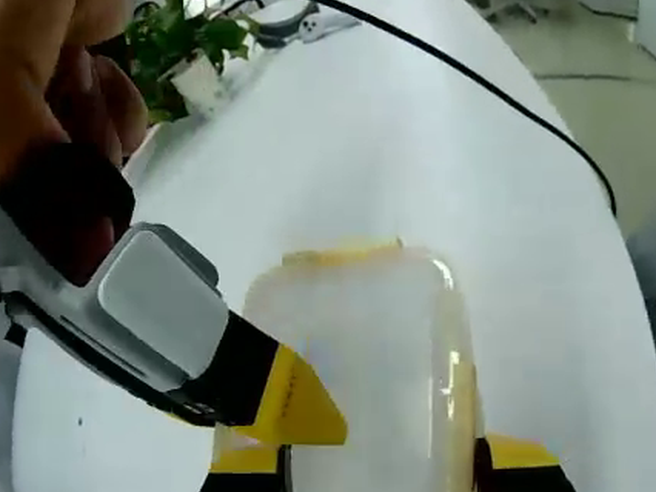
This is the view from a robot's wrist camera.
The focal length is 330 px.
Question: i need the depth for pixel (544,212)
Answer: ~19.8 cm

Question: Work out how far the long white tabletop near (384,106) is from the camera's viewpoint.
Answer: ~34.2 cm

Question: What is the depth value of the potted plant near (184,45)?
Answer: ~45.9 cm

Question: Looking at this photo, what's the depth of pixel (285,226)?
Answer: ~29.5 cm

